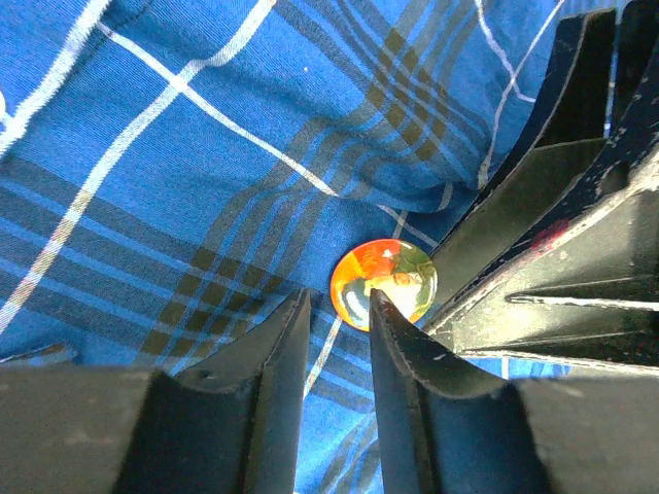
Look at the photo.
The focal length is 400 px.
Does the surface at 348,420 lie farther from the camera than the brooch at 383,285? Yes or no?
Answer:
Yes.
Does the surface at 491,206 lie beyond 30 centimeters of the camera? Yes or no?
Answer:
No.
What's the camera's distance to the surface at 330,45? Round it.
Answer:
12 centimeters.
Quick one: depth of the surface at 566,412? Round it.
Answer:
3 centimeters.
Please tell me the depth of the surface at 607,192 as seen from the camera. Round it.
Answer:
10 centimeters.
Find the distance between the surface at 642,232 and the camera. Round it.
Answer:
11 centimeters.
